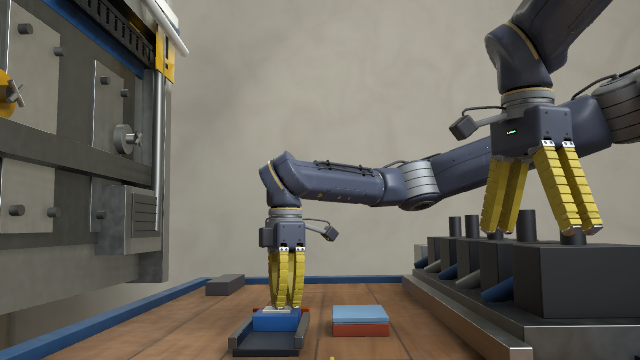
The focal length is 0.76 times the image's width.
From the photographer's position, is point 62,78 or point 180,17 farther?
point 180,17

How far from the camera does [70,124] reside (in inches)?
74.22

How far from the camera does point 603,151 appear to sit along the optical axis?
3.31 meters

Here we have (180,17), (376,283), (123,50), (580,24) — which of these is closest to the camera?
(580,24)

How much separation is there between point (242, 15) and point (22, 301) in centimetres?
248.6

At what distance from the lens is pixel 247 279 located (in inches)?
66.55

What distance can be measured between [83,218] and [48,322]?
1.79 meters

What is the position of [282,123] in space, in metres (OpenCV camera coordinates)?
(-0.261, -0.393, 3.392)

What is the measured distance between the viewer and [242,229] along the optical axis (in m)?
3.33

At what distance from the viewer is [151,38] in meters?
2.54

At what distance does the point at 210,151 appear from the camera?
3.39 metres

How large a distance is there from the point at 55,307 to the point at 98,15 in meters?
2.21

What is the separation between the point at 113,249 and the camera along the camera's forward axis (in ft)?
6.84

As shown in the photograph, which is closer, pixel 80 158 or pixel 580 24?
pixel 580 24

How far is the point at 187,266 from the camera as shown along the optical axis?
331.3 centimetres

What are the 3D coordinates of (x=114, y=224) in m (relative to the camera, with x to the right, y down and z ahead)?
(-0.884, 0.191, 2.095)

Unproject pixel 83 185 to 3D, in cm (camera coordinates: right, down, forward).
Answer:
(-95.9, 2.2, 197.6)

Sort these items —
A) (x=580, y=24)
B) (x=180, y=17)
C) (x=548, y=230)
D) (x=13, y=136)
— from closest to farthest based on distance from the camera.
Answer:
(x=580, y=24) → (x=13, y=136) → (x=548, y=230) → (x=180, y=17)

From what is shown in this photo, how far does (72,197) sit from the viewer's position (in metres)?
1.89

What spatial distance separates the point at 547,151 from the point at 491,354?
29.6 cm

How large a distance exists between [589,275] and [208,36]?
127.38 inches

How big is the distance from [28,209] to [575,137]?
1.60 m

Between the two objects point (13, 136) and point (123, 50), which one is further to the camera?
point (123, 50)
